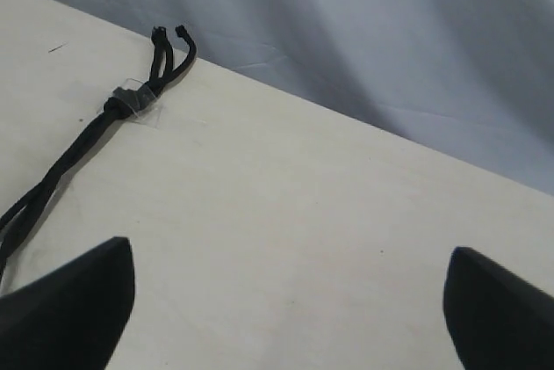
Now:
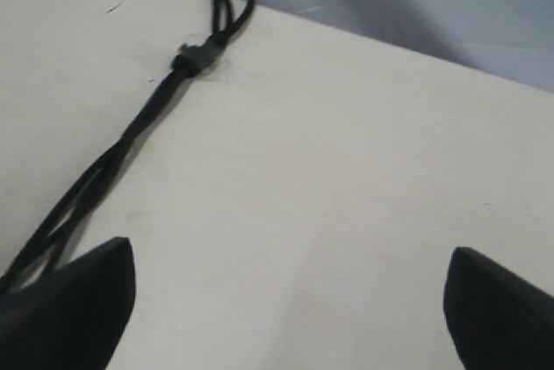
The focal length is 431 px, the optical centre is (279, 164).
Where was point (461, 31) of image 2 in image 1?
[389, 96]
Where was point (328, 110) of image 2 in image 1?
[254, 158]
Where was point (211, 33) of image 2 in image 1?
[148, 79]
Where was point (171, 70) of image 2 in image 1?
[103, 111]
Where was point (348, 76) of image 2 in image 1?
[276, 129]
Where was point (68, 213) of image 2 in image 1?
out of view
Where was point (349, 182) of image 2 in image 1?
[268, 227]
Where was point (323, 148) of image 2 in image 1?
[246, 193]
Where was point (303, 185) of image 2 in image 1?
[223, 227]
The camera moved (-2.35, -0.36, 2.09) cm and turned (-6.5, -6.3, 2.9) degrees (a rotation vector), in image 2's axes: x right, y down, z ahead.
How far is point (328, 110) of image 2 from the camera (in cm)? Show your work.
Match in image 1: (254, 158)
Lens distortion: small
Without the rotation = (254, 158) rotated by (6.5, 6.3, -2.9) degrees = (300, 109)
Shift in x = 300 − 328 = -28 px
Pixels from centre = 300 − 279 = 21 px
Depth = (focal length × move right − pixels from centre × move ahead) / shift = (431 × (-2.35) − 21 × 2.09) / (-28) = (-1012.85 − 43.89) / (-28) = -1056.74 / (-28) = 37.7 cm
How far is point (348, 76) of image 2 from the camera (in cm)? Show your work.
Match in image 1: (276, 129)
Lens distortion: small
Without the rotation = (276, 129) rotated by (6.5, 6.3, -2.9) degrees = (321, 78)
Shift in x = 321 − 348 = -27 px
Pixels from centre = 321 − 279 = 42 px
Depth = (focal length × move right − pixels from centre × move ahead) / shift = (431 × (-2.35) − 42 × 2.09) / (-27) = (-1012.85 − 87.78) / (-27) = -1100.63 / (-27) = 40.8 cm
